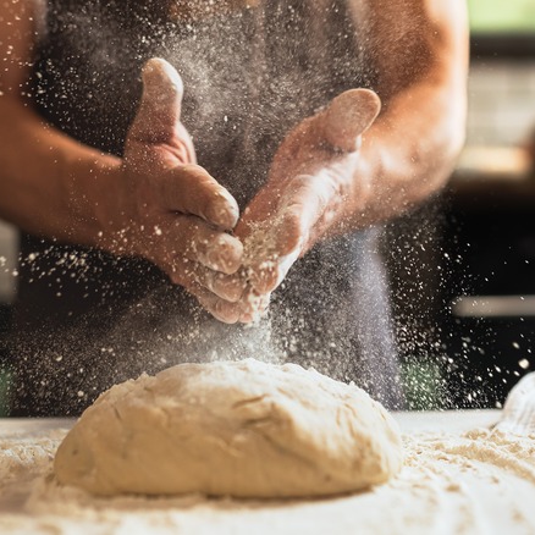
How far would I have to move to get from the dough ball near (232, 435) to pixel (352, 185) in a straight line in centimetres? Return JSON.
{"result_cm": 30.4}
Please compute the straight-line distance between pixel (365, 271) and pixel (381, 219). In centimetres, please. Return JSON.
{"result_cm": 5.1}
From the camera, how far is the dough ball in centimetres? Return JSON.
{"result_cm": 85.1}
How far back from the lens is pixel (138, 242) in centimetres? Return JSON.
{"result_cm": 107.7}
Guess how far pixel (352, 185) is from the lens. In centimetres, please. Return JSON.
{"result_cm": 106.4}
